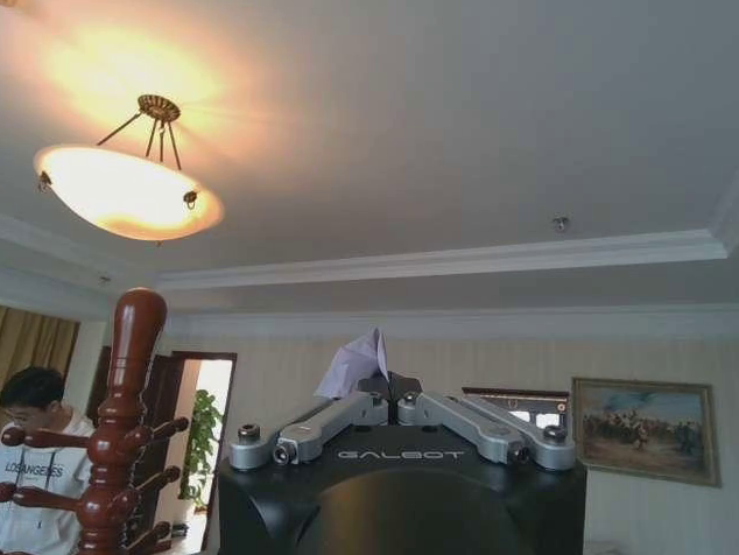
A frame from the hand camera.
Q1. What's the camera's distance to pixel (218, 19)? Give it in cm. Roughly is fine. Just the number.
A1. 126

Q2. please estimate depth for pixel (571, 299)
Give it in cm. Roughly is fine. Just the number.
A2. 318

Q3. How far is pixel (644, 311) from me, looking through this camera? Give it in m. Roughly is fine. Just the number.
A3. 3.21

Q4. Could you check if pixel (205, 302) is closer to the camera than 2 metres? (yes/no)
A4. no

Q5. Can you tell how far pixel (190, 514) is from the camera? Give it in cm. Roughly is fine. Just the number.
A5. 551

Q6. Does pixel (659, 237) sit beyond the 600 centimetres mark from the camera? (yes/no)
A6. no

